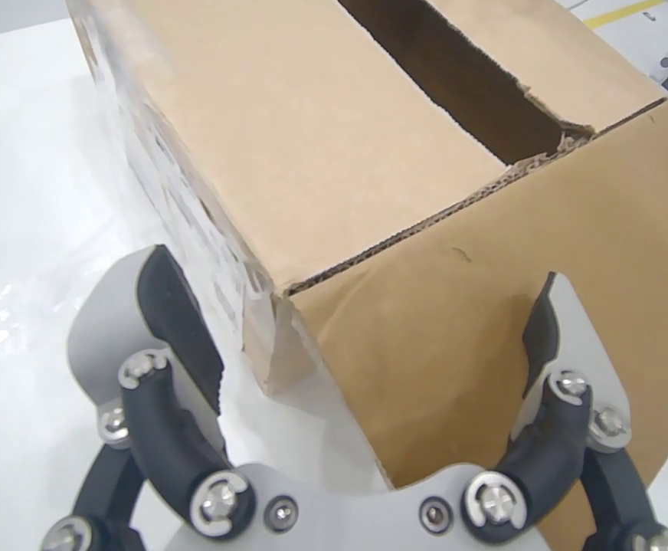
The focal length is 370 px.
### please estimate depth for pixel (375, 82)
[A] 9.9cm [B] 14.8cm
[B] 14.8cm

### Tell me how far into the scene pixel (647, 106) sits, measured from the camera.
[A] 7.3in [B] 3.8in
[A] 7.3in

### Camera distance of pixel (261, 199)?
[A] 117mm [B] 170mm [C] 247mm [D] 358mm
[A] 117mm

